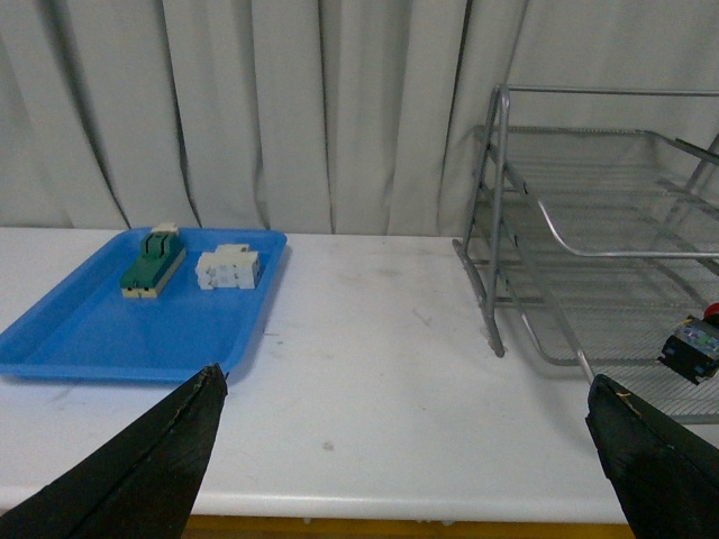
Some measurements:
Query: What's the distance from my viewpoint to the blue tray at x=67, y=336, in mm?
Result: Maybe 523 mm.
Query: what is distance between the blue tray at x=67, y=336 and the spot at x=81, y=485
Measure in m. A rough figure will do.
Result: 0.55 m
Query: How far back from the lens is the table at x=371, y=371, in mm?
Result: Around 481 mm.
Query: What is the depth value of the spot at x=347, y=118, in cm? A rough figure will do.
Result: It's about 63 cm away.
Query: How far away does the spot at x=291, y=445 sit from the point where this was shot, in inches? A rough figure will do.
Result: I'd estimate 16 in.
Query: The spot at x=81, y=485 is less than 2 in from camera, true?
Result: No.
